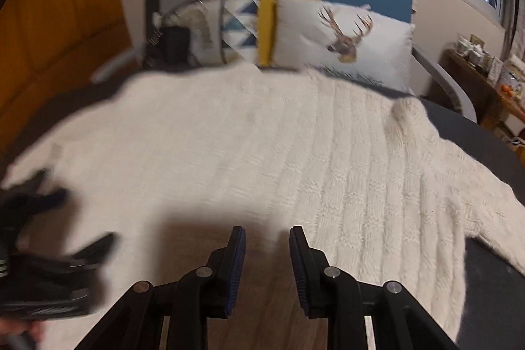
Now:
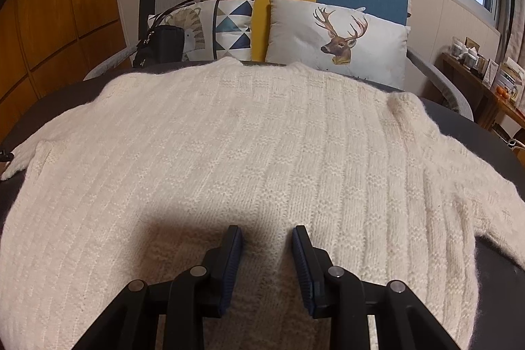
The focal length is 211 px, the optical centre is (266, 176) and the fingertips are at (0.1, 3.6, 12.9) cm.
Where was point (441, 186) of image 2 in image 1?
[436, 191]
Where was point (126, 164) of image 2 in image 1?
[152, 165]
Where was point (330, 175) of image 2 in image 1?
[334, 181]
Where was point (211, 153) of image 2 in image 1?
[231, 158]
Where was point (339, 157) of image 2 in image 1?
[343, 164]
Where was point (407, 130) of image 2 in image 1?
[408, 134]
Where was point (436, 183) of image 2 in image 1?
[431, 188]
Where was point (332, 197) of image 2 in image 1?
[335, 202]
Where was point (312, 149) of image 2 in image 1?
[320, 157]
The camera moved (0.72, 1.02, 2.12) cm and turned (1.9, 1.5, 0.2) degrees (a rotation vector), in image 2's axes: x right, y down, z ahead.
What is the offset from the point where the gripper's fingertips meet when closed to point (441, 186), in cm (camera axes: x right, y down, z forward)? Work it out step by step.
In image 1: (436, 191)
Lens distortion: significant, but it mostly cancels in the depth
Corrected for the turn = (436, 191) rotated by (-1.9, -1.5, -0.2) degrees = (428, 197)
Disparity in x = 428 - 441 = -13 px
Pixels from centre = 428 - 266 = 162 px
Depth = (focal length * move right - pixels from centre * move ahead) / disparity = (211 * 0.72 - 162 * 2.12) / (-13) = (151.92 - 343.44) / (-13) = -191.52 / (-13) = 14.7 cm
Right of the camera: about 16.6 cm
Down from the camera: about 0.9 cm
From the fingertips = (right, down, depth) - fingertips = (16.6, 0.9, 14.7) - (0.1, 3.6, 12.9) = (16.5, -2.7, 1.8) cm
If I closed now, would that point be between the fingertips? no
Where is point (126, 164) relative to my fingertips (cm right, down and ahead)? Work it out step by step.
In image 1: (152, 165)
Lens distortion: too large to triangulate
Depth: about 15.4 cm
Right of the camera: about -12.3 cm
Down from the camera: about -1.0 cm
From the fingertips = (right, down, depth) - fingertips = (-12.3, -1.0, 15.4) - (0.1, 3.6, 12.9) = (-12.4, -4.6, 2.5) cm
If I closed now, would that point be between the fingertips? no
